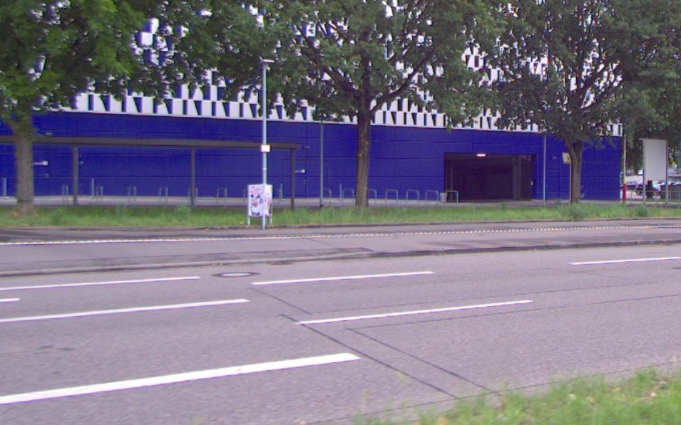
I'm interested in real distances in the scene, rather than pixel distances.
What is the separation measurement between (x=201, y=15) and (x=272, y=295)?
751 inches

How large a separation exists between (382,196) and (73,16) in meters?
17.8

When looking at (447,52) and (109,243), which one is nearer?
(109,243)

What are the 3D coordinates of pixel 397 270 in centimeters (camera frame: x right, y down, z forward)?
(94, 90, 1138)

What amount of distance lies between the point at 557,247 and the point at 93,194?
68.2 ft

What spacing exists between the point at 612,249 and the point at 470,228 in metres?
5.17

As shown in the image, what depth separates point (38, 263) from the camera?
518 inches

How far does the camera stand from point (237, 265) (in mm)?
12892

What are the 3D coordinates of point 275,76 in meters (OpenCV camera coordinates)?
(-2.09, -4.35, 23.69)

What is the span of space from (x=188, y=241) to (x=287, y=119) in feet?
78.6

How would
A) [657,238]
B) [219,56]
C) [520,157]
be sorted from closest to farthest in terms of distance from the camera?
[657,238], [219,56], [520,157]

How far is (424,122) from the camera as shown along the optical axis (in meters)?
43.1

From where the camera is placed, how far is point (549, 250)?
48.7 ft

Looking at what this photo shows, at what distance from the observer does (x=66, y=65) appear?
2349 centimetres

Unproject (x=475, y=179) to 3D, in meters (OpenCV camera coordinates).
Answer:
(13.00, -3.06, 65.93)

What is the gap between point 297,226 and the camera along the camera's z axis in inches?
786

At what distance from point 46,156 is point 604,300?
31496 millimetres

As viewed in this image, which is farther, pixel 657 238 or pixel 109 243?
pixel 657 238

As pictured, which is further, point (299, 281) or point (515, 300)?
point (299, 281)

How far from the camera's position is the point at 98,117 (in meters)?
35.4

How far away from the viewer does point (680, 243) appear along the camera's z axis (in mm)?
16231

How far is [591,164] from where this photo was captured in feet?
162

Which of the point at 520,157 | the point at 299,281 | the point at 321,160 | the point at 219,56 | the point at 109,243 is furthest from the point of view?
the point at 520,157
